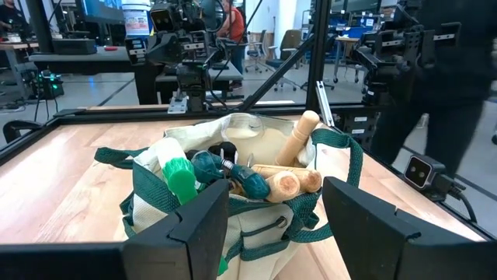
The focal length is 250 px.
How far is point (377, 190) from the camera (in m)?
0.424
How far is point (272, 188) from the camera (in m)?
0.147
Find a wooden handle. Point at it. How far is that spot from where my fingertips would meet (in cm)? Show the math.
Where the fingertips would meet: pixel (273, 186), depth ≈ 11.0 cm
Wooden handle: pixel (283, 183), depth ≈ 14.5 cm
Ahead = object depth - fingertip depth = 14.5 - 11.0 = 3.5 cm
Right of the fingertips ≈ 0.9 cm
Down from the fingertips ≈ 0.4 cm
Straight-line distance = sqrt(ahead^2 + right^2 + down^2) = sqrt(3.5^2 + 0.9^2 + 0.4^2) = 3.6 cm
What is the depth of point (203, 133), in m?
0.280
